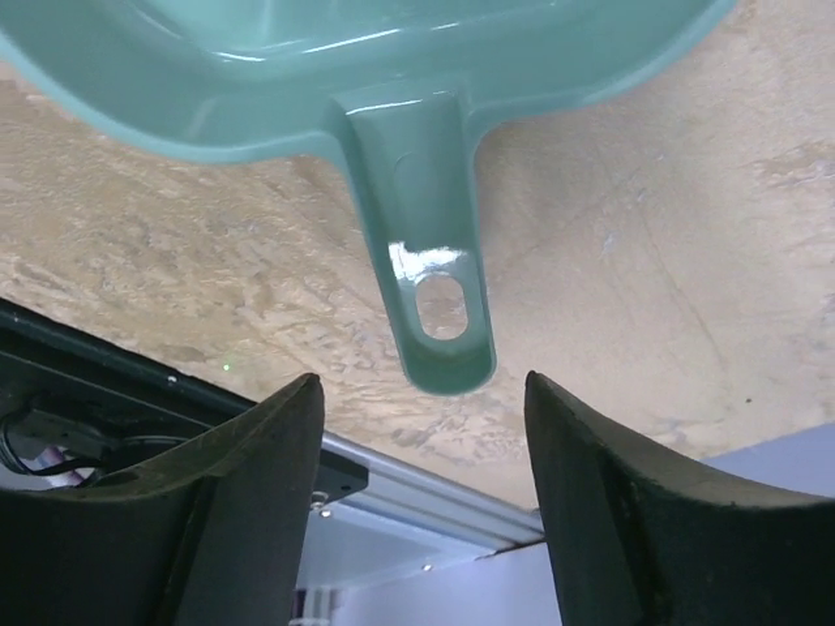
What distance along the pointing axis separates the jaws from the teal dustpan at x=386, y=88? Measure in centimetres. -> Around 3.5 cm forward.
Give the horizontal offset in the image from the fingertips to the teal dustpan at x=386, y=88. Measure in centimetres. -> For the teal dustpan at x=386, y=88: 0.8 cm left.
